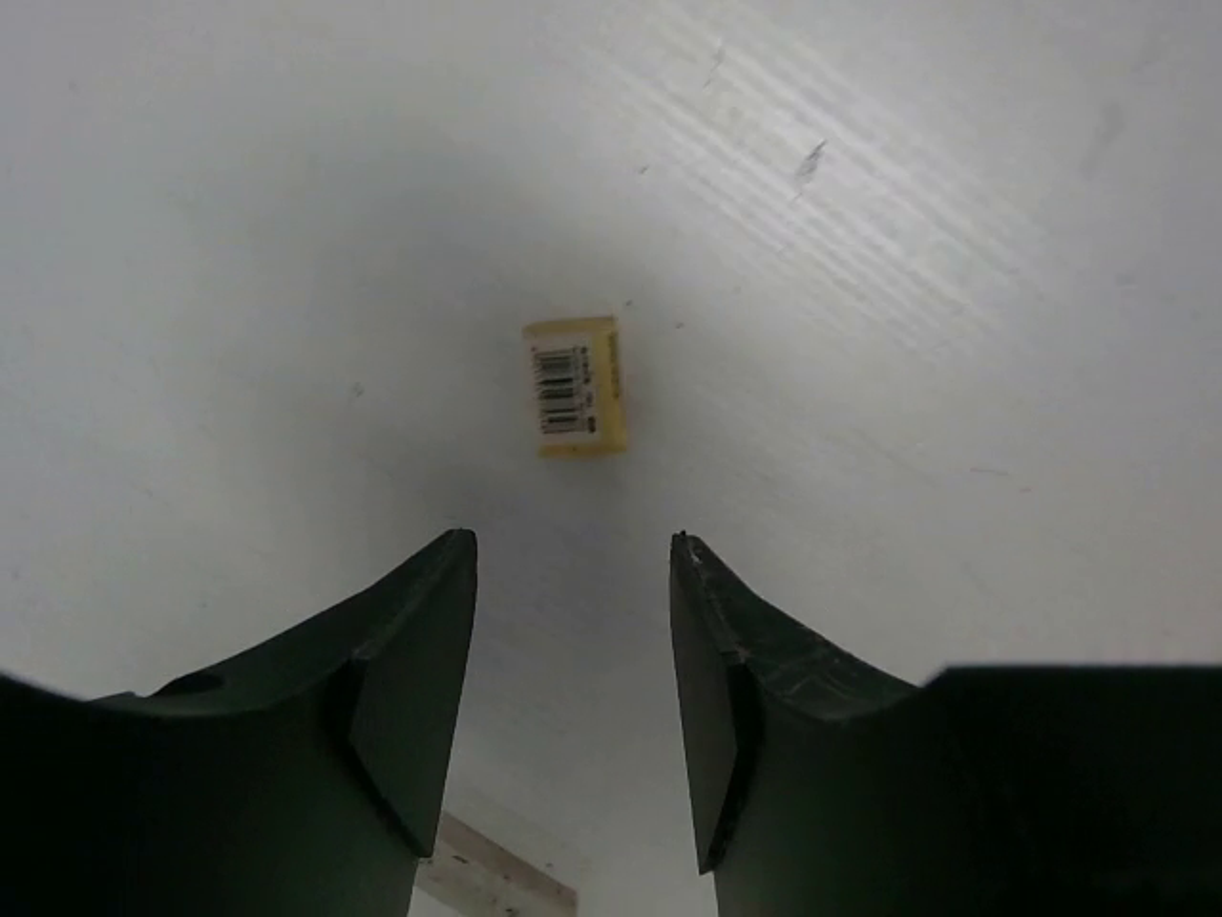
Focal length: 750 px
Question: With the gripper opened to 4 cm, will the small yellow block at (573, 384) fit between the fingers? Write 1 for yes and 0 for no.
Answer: 1

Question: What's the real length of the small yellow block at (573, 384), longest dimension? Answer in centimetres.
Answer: I'd say 3.2 cm.

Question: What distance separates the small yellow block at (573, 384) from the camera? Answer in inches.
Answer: I'd estimate 7.0 in.

